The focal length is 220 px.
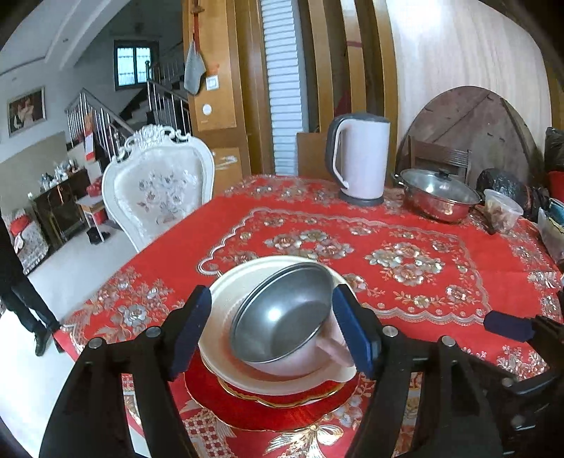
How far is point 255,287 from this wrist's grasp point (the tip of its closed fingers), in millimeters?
94

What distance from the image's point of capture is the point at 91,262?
5.517 ft

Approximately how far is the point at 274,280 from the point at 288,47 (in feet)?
4.000

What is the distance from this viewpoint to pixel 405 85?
0.826 m

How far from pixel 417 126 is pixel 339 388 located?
126.4 centimetres

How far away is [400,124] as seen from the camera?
3.080 feet

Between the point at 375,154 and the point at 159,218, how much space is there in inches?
32.17

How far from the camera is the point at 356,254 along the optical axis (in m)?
0.389

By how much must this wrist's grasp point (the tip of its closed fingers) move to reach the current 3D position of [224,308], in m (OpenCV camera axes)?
(-0.046, 0.041, 0.072)

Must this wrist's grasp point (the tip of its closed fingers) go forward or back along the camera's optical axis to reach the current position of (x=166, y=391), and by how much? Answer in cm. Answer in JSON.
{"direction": "back", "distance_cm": 8.5}

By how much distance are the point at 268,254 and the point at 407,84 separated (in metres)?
1.216

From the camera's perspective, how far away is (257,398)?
133 mm

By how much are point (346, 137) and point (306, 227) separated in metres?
0.262

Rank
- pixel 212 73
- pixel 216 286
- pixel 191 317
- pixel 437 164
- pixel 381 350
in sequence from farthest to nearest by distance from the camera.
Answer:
pixel 212 73
pixel 437 164
pixel 216 286
pixel 191 317
pixel 381 350

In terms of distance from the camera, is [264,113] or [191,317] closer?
[191,317]

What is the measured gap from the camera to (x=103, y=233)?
2.070 metres

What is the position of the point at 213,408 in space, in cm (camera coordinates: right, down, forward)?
(-5.1, 15.7, 14.1)

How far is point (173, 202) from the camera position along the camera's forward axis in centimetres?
84.4

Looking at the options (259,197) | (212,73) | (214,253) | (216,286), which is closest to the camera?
(216,286)

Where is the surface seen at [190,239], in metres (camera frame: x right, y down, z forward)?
(-0.186, 0.020, 0.477)

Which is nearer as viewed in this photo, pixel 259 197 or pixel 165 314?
pixel 165 314

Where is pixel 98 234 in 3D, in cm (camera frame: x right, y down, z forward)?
(-204.4, 3.5, 198.9)

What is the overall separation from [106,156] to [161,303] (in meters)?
2.811

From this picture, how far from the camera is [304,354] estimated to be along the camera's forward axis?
0.123 m

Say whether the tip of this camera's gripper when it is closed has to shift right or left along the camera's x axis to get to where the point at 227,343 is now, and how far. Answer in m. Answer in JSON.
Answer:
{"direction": "left", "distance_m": 0.037}

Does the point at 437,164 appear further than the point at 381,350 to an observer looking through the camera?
Yes

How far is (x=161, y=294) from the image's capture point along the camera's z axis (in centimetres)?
33.0
